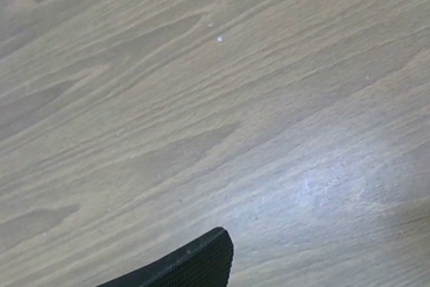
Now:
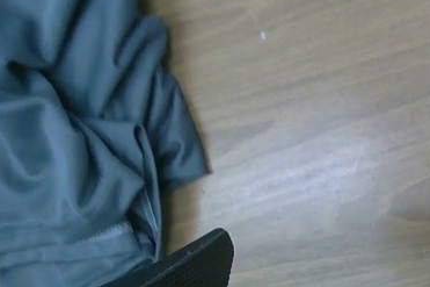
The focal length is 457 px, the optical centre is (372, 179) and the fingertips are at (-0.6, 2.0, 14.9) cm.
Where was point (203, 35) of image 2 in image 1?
[163, 47]
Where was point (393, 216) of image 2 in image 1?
[368, 200]
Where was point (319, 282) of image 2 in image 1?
[303, 276]
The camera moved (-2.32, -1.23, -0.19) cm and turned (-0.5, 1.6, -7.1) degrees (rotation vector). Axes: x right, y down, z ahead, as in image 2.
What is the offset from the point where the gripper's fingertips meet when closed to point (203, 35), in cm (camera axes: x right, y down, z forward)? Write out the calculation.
In image 1: (163, 47)
Lens distortion: small
Without the rotation = (163, 47) rotated by (0.5, -1.6, 7.1) degrees = (165, 15)
Disparity in x = 165 - 203 = -38 px
Pixels from centre = 165 - 372 = -207 px
Depth = (focal length * move right - pixels from centre * move ahead) / disparity = (457 * (-2.32) - (-207) * (-0.19)) / (-38) = (-1060.24 - 39.33) / (-38) = -1099.57 / (-38) = 28.9 cm
Right of the camera = (x - centre x) * depth / focal length = (203 - 372) * 28.9 / 457 = -10.7 cm
Down from the camera = (y - centre y) * depth / focal length = (35 - 179) * 28.9 / 457 = -9.1 cm
From the fingertips = (right, down, depth) - fingertips = (-10.7, -9.1, 28.9) - (-0.6, 2.0, 14.9) = (-10.1, -11.1, 14.0) cm
Between the fingers? no
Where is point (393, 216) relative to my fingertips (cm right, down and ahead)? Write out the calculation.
In image 1: (368, 200)
Lens distortion: small
Without the rotation = (368, 200) rotated by (0.5, -1.6, 7.1) degrees = (353, 195)
Disparity in x = 353 - 393 = -40 px
Pixels from centre = 353 - 372 = -19 px
Depth = (focal length * move right - pixels from centre * move ahead) / disparity = (457 * (-2.32) - (-19) * (-0.19)) / (-40) = (-1060.24 - 3.61) / (-40) = -1063.85 / (-40) = 26.6 cm
Right of the camera = (x - centre x) * depth / focal length = (393 - 372) * 26.6 / 457 = 1.2 cm
Down from the camera = (y - centre y) * depth / focal length = (216 - 179) * 26.6 / 457 = 2.2 cm
From the fingertips = (right, down, depth) - fingertips = (1.2, 2.2, 26.6) - (-0.6, 2.0, 14.9) = (1.8, 0.2, 11.7) cm
Between the fingers? no
